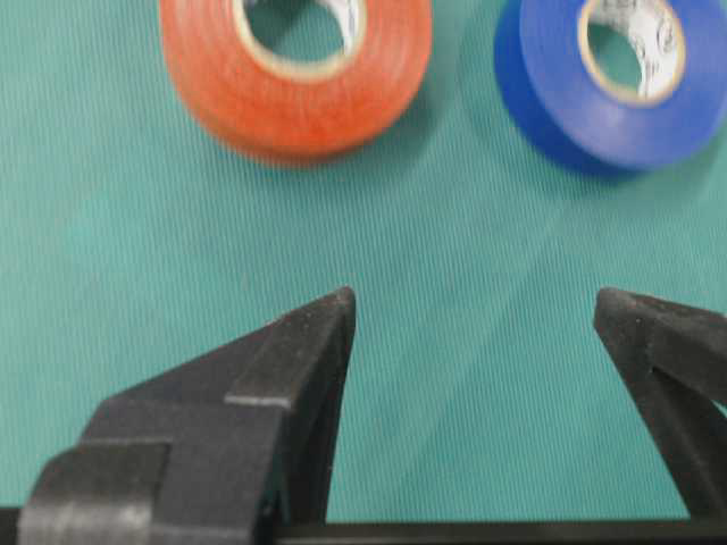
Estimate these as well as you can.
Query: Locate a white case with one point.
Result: white case not found
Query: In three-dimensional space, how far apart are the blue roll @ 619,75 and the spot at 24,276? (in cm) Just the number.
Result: 19.2
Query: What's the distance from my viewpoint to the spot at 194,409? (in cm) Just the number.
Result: 8.6
